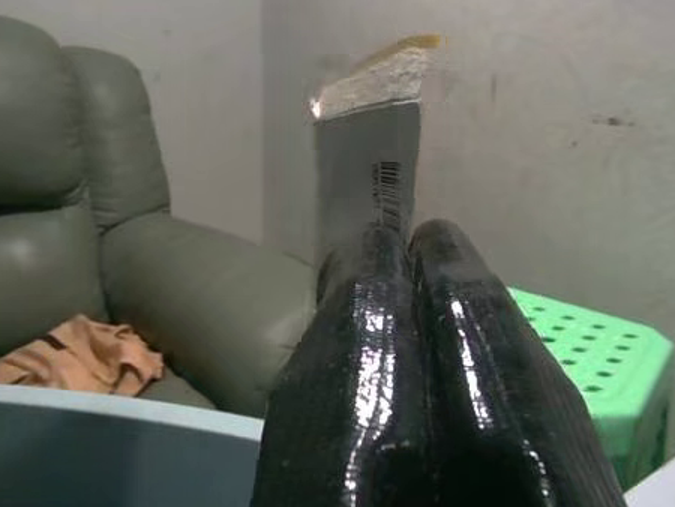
Would you say the flat silvery foil wrapper at (371, 149) or the spot at pixel (362, 299) is farther from the camera?

The more distant is the flat silvery foil wrapper at (371, 149).

Quick check: how far is the spot at pixel (498, 54) from the flat silvery foil wrapper at (371, 149)?

approx 97.7 centimeters

How far does the spot at pixel (657, 203) lie from the point of view of this shot?

Maybe 85.0 centimeters.

Distance of the spot at pixel (503, 167) from the lens?

I'd say 103.1 centimeters.

Depth-wise, the spot at pixel (498, 54) or the spot at pixel (396, 180): which comes first?

Pretty sure it's the spot at pixel (396, 180).

